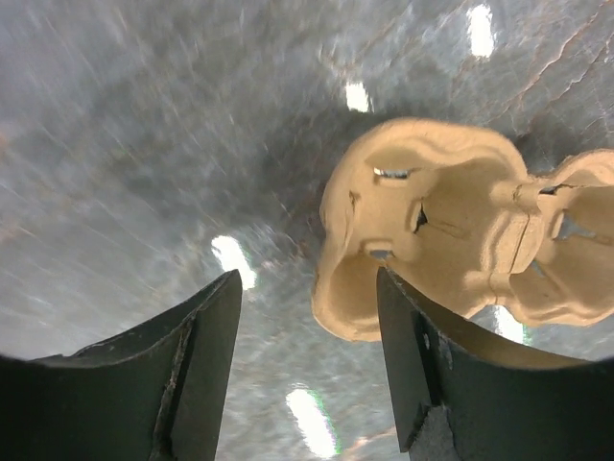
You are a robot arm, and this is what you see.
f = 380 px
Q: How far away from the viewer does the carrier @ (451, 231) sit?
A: about 0.199 m
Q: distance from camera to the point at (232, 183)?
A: about 0.180 m
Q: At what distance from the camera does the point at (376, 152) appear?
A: about 0.150 m
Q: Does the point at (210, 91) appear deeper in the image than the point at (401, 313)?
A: yes
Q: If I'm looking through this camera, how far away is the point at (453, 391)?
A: about 0.069 m
